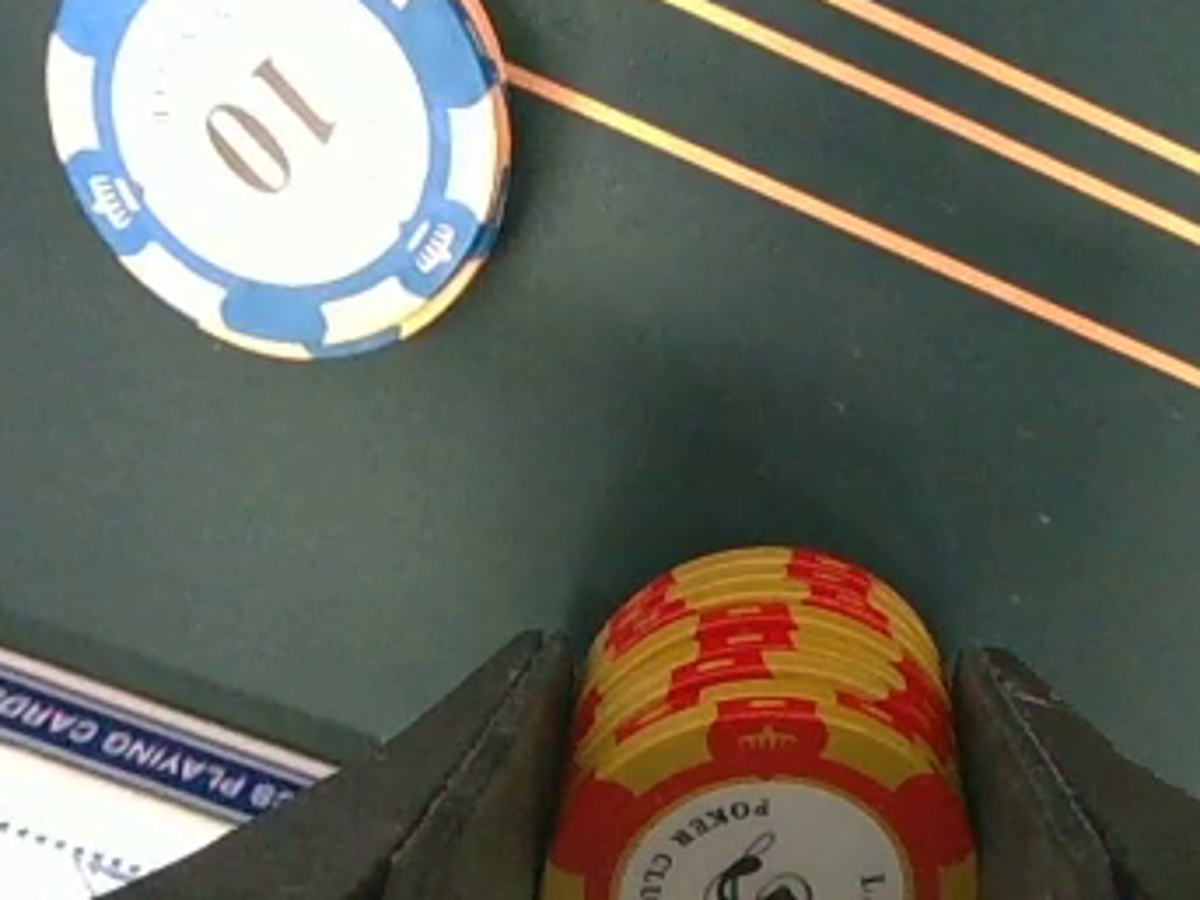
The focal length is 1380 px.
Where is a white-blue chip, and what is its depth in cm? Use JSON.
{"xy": [281, 110], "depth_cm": 12.0}
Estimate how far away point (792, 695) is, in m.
0.12
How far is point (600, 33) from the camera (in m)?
0.13
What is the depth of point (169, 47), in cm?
11.9
